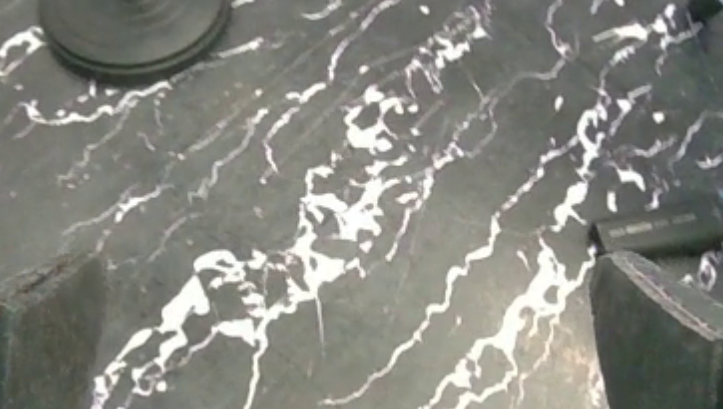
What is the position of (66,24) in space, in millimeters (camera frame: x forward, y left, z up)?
(500, 170, 104)

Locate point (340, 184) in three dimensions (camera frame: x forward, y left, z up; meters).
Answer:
(0.472, 0.011, 0.011)

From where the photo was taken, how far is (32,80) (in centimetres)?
49.8

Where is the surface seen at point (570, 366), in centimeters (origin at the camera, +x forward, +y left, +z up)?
(42.6, -10.3, -7.9)

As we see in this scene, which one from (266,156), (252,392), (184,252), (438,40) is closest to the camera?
(252,392)

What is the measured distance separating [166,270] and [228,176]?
2.43 inches

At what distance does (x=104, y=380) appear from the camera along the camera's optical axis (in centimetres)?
41.6

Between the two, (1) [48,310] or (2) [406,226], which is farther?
(2) [406,226]

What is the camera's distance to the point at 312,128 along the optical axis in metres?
0.489

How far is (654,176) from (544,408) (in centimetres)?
15.1

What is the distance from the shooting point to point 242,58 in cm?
51.1

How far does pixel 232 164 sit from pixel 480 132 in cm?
14.0

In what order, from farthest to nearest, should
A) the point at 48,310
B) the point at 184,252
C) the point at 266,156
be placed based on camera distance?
the point at 266,156, the point at 184,252, the point at 48,310

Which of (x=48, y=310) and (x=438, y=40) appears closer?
(x=48, y=310)

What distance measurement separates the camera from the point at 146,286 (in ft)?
1.441

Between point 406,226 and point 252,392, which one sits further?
point 406,226

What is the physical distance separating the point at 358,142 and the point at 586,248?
137mm

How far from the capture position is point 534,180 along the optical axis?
0.477 metres

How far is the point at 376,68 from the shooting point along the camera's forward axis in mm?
510

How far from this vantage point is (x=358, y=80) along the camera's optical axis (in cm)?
50.5

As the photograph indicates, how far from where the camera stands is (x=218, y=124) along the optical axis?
0.487 metres

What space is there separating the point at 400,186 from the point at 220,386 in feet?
0.464
